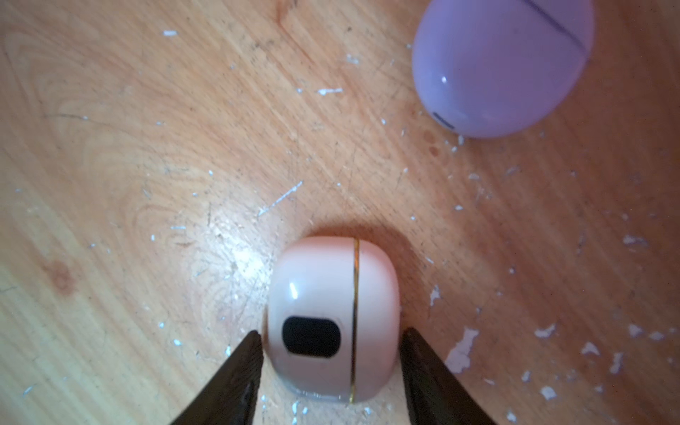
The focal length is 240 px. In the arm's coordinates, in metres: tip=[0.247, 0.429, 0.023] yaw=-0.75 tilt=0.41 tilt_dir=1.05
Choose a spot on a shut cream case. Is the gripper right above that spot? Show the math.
Shut cream case: pixel (323, 280)
Spot straight below the gripper: (329, 341)
Error right in the picture: about 0.000 m
Error up in the picture: about 0.030 m
Picture right, in the arm's axes = (cos(yaw), sin(yaw)) = (cos(-0.75), sin(-0.75)) = (0.732, -0.682)
Picture up, in the arm's axes = (-sin(yaw), cos(yaw)) = (0.682, 0.732)
Move = error right * picture right + error up * picture up = 0.000 * (0.732, -0.682) + 0.030 * (0.682, 0.732) = (0.020, 0.022) m
Target = tip + move = (0.247, 0.429) + (0.020, 0.022) = (0.267, 0.451) m
Distance to move = sqrt(0.020^2 + 0.022^2) = 0.030 m
Lined up (within 0.02 m)? 0.030 >= 0.02, so no
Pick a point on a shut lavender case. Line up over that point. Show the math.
Shut lavender case: pixel (504, 66)
Spot straight below the gripper: (329, 341)
Error right in the picture: about 0.053 m
Error up in the picture: about 0.090 m
Picture right, in the arm's axes = (cos(yaw), sin(yaw)) = (cos(-0.75), sin(-0.75)) = (0.732, -0.682)
Picture up, in the arm's axes = (-sin(yaw), cos(yaw)) = (0.682, 0.732)
Move = error right * picture right + error up * picture up = 0.053 * (0.732, -0.682) + 0.090 * (0.682, 0.732) = (0.100, 0.030) m
Target = tip + move = (0.247, 0.429) + (0.100, 0.030) = (0.347, 0.459) m
Distance to move = sqrt(0.100^2 + 0.030^2) = 0.104 m
Already lined up (within 0.02 m)? 0.104 >= 0.02, so no
